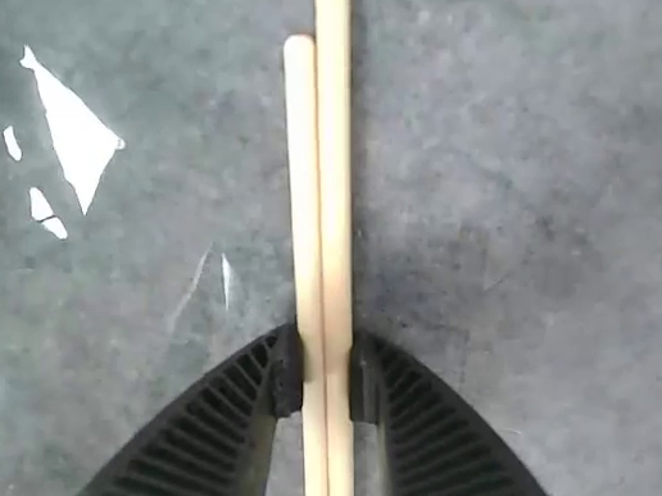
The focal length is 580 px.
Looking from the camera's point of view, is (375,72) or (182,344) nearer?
(375,72)

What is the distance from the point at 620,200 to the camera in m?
0.10

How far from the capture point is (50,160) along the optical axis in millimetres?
106

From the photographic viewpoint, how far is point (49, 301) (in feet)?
0.38

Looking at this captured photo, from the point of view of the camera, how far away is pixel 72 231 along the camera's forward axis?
0.363 ft

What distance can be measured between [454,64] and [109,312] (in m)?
0.08

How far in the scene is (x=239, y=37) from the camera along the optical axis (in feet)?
0.32

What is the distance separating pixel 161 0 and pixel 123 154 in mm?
27

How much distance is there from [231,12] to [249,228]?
3.7cm

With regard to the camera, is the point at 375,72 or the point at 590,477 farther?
the point at 590,477

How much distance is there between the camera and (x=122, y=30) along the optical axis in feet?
0.32

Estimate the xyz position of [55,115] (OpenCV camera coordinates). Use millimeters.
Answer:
(-47, -23, 103)

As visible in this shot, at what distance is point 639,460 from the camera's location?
0.12 m

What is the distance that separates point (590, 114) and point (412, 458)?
0.07 meters

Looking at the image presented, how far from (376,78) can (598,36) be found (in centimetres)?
3.7

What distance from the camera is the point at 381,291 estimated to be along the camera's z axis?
11.1 cm

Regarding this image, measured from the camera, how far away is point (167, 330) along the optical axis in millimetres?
117

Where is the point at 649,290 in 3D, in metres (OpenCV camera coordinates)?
(0.061, 0.008, 0.108)

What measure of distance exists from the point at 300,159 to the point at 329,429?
5.6cm

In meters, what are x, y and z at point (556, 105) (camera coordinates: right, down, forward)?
(0.038, -0.024, 0.097)
